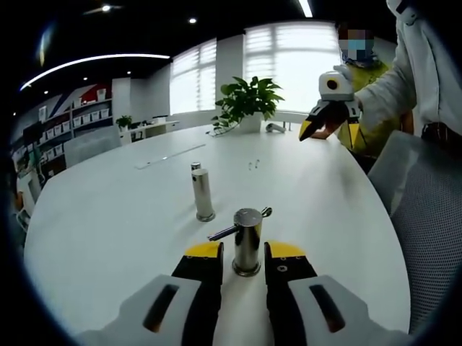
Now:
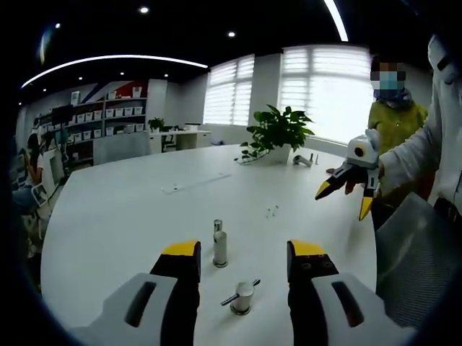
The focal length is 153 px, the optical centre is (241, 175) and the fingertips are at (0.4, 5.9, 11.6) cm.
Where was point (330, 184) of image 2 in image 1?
[310, 122]
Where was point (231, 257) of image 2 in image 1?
[218, 209]
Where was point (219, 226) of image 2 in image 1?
[197, 169]
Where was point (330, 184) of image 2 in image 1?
[311, 122]
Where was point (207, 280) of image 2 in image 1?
[193, 238]
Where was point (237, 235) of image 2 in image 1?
[221, 188]
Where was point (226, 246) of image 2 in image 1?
[210, 193]
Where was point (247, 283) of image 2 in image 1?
[251, 211]
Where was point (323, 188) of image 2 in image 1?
[304, 128]
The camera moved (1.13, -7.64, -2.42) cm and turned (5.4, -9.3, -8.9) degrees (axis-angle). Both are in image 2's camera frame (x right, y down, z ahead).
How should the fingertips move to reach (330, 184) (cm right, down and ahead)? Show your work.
In image 1: (310, 122)
Lens distortion: too large to triangulate
Estimated depth ≈ 29.6 cm
Right of the camera ≈ 19.5 cm
Down from the camera ≈ 1.9 cm
From the fingertips = (right, down, depth) - fingertips = (19.5, 1.9, 29.6) - (0.4, 5.9, 11.6) = (19.1, -4.0, 18.0) cm
Between the fingers? no
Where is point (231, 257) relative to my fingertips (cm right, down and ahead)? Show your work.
In image 1: (218, 209)
Lens distortion: too large to triangulate
Estimated depth ≈ 23.6 cm
Right of the camera ≈ -1.8 cm
Down from the camera ≈ 14.2 cm
From the fingertips = (right, down, depth) - fingertips = (-1.8, 14.2, 23.6) - (0.4, 5.9, 11.6) = (-2.2, 8.3, 12.0) cm
Between the fingers? no
